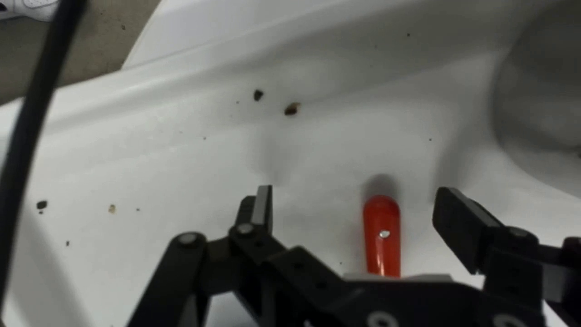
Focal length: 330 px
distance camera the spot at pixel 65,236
186 millimetres.

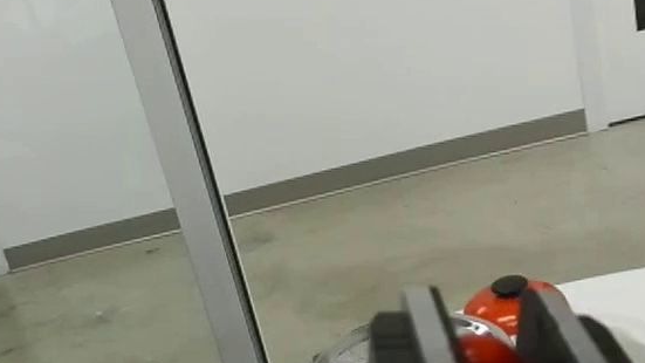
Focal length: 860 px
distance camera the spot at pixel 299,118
2757 millimetres.

